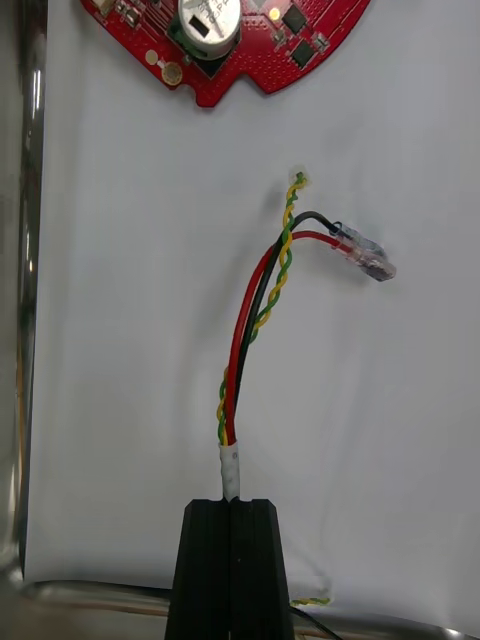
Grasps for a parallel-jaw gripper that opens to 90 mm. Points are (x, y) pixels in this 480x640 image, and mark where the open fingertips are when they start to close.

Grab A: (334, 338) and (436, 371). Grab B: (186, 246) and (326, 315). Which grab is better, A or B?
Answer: B

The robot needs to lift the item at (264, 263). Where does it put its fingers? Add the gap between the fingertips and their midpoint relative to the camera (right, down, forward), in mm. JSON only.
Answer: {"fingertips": [[222, 261], [295, 299]], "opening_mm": 27, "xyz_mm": [9, -13, 130]}

